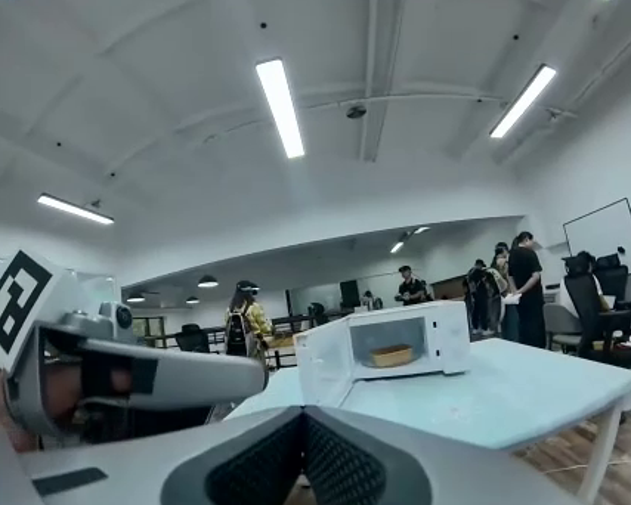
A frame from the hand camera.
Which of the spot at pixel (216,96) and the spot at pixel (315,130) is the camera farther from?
The spot at pixel (315,130)
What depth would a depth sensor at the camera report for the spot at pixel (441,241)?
~5.26 metres
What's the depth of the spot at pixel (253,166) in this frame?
~3.76 metres
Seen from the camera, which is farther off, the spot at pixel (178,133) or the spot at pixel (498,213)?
The spot at pixel (498,213)
